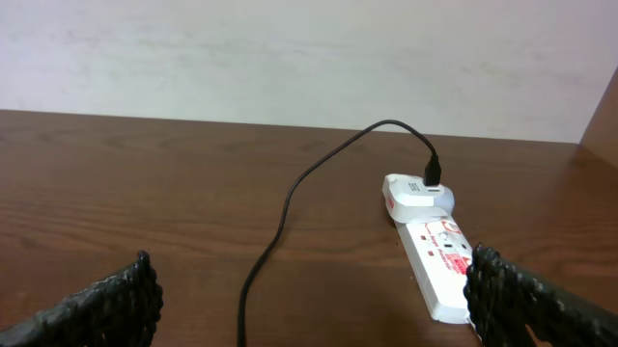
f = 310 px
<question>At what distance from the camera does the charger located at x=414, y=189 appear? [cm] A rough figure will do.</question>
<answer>Close to 34 cm.</answer>
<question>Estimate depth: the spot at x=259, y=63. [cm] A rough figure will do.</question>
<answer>The camera is 56 cm from the spot at x=259, y=63.</answer>
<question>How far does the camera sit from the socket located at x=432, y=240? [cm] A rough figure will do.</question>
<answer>It's about 31 cm away.</answer>
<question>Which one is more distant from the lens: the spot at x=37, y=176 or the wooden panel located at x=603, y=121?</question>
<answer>The wooden panel located at x=603, y=121 sits farther back.</answer>
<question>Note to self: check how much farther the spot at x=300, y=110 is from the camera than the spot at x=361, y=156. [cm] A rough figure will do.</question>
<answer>9 cm more distance.</answer>
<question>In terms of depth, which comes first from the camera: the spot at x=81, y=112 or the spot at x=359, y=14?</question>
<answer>The spot at x=359, y=14 is in front.</answer>
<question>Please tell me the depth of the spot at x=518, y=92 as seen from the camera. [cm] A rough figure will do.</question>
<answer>About 58 cm.</answer>
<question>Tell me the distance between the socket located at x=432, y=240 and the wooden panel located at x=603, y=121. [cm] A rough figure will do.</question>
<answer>That's roughly 53 cm.</answer>
